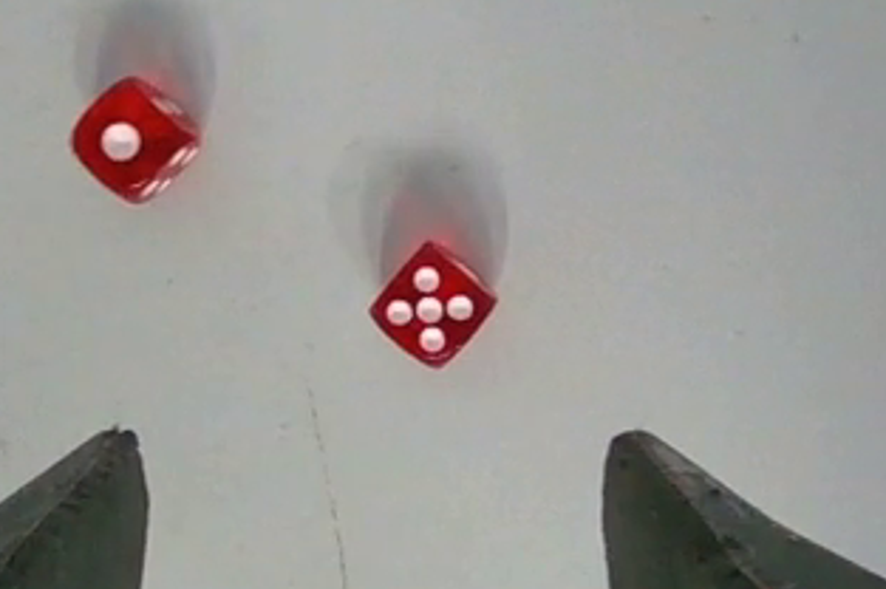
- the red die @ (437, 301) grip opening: 1.8 centimeters
